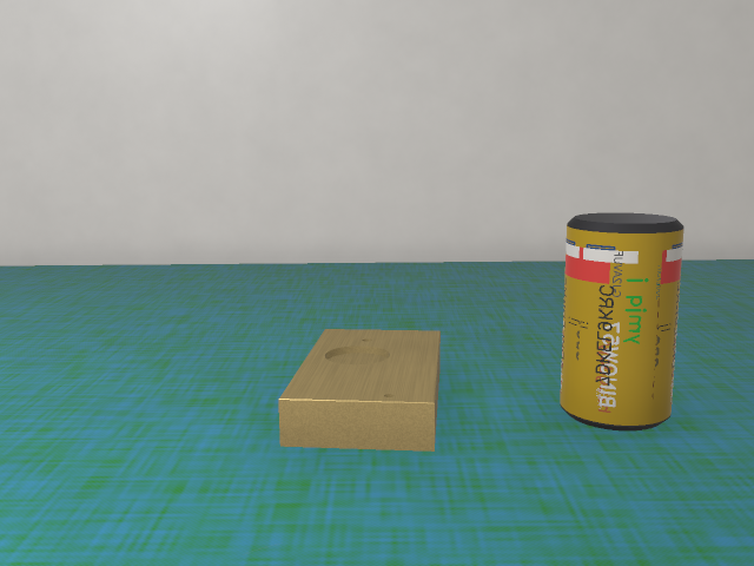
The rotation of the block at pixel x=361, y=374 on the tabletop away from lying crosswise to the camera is 84°.
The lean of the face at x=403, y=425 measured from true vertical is 0°.
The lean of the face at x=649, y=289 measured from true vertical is 0°.
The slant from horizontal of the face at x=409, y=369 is 0°.
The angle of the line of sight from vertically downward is 79°.
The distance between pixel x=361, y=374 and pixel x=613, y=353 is 14.9cm.
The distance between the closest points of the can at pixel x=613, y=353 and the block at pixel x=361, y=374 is 7.7cm.
